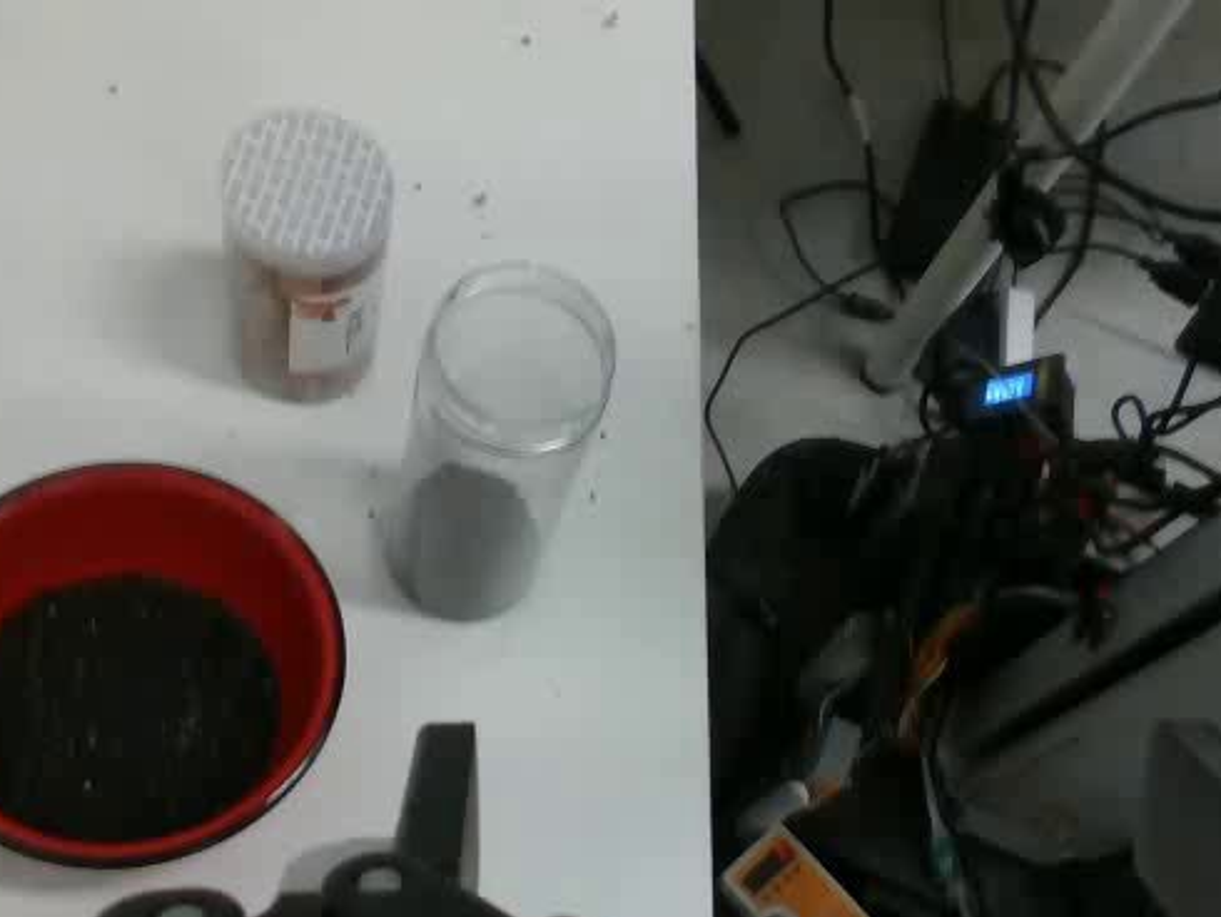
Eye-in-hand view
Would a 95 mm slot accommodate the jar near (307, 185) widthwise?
yes
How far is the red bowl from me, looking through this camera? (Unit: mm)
585 mm.
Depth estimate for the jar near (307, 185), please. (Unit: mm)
Approximately 564 mm.
